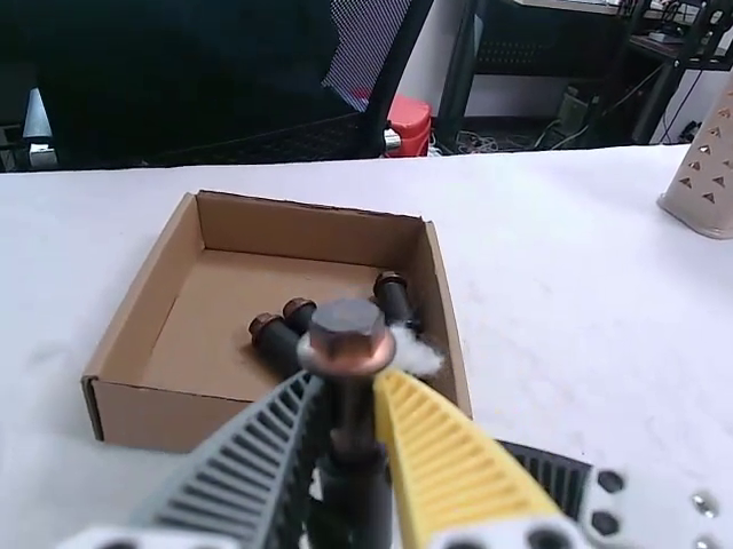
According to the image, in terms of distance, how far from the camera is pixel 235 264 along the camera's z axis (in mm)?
331

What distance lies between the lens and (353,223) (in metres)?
0.327

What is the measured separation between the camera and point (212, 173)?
43.1cm

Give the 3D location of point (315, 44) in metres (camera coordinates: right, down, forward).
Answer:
(-0.063, -0.284, 0.635)

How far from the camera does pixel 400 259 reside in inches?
13.55

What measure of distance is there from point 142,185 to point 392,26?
1.370 feet

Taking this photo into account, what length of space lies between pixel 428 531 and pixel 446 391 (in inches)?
6.42

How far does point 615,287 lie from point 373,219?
0.603ft

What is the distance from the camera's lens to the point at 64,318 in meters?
0.283

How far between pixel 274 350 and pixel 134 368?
0.065 metres

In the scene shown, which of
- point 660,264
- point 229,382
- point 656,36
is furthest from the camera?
point 656,36

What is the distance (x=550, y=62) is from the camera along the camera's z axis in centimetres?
222.4

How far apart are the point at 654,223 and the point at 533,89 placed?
224.6 cm

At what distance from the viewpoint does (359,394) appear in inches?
4.36

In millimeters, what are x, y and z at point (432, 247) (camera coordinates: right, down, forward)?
(39, -17, 304)

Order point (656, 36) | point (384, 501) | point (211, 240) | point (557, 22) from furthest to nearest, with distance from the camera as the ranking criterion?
point (557, 22), point (656, 36), point (211, 240), point (384, 501)

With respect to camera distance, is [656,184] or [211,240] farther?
[656,184]

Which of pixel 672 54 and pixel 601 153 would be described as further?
pixel 672 54

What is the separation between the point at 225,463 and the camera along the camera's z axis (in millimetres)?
87

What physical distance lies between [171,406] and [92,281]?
0.142 metres

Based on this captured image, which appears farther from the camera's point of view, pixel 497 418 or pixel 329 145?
pixel 329 145

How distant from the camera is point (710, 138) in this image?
17.12 inches

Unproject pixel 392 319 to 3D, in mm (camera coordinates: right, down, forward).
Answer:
(14, 24, 284)
